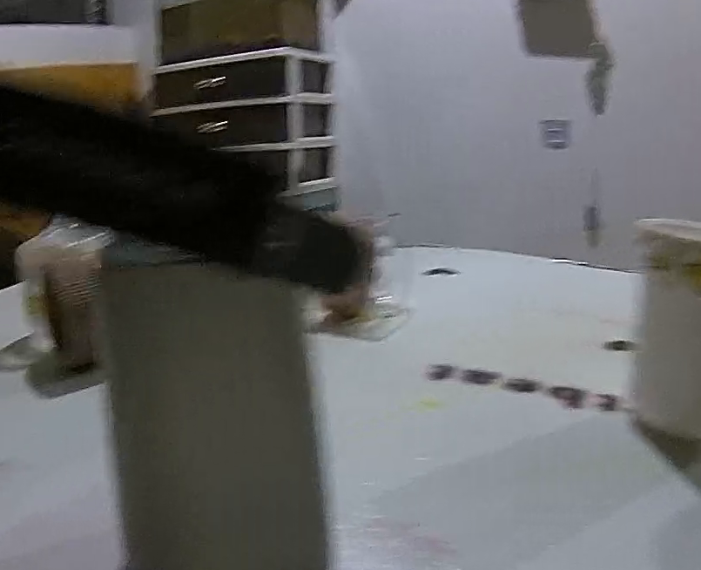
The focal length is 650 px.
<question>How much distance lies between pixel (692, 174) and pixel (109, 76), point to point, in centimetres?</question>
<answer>131.9</answer>
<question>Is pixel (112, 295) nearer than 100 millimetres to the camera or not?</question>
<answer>nope</answer>
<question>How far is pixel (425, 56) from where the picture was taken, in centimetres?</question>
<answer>126.8</answer>
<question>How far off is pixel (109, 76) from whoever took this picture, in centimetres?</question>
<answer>149.2</answer>
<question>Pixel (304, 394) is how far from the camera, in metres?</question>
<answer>0.185</answer>
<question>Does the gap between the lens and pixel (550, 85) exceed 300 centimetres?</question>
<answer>nope</answer>
